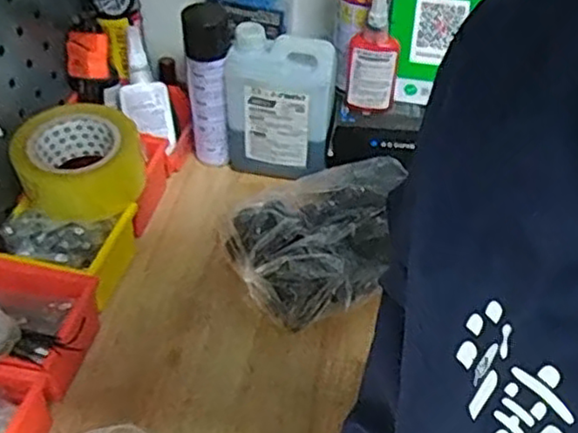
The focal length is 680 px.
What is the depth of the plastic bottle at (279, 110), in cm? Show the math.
Opposite edges: (257, 23), (257, 174)
Actual size ≈ 18.0 cm
Apparent size = 174 - 23 = 151 px
Distance = focal length * actual size / apparent size = 680 * 18.0 / 151 = 81.1 cm
